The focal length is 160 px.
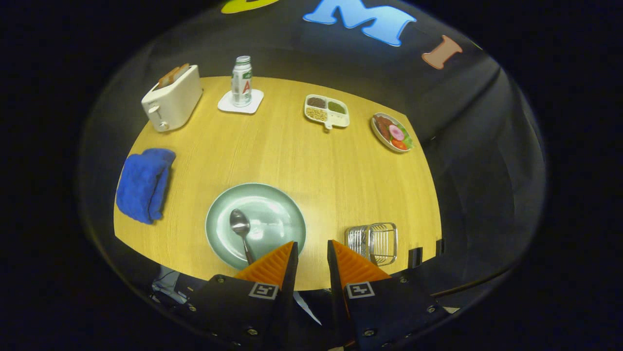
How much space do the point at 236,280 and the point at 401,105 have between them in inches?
35.47

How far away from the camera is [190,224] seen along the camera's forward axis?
0.772ft

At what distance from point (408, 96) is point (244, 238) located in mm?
882

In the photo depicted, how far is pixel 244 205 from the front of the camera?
0.953ft

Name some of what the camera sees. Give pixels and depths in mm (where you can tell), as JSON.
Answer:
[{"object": "white coaster", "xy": [227, 103], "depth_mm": 381}, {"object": "wire cutlery holder", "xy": [374, 242]}, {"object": "toaster", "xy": [171, 99]}, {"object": "pale green plate", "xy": [272, 204], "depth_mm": 310}, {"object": "metal spoon", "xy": [240, 228], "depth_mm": 259}, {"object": "blue cloth", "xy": [143, 184]}]

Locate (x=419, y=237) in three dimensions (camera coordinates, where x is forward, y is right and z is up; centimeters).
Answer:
(40.8, 34.9, -22.6)

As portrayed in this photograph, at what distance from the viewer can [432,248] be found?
1.328ft

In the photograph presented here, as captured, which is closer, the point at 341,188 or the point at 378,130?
the point at 341,188

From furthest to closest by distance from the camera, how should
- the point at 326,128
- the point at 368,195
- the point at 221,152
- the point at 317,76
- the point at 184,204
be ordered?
the point at 317,76 → the point at 326,128 → the point at 368,195 → the point at 221,152 → the point at 184,204

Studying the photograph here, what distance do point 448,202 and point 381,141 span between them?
0.48m

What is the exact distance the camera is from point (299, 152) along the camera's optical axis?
40.2 centimetres

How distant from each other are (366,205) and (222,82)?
29.07 inches

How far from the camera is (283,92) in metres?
0.49

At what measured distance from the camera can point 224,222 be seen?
262 mm

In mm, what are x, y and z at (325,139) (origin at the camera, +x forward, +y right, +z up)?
(450, 29, 132)

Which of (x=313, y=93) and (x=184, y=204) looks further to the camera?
(x=313, y=93)

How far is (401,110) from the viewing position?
26.41 inches

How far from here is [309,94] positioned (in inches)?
19.71
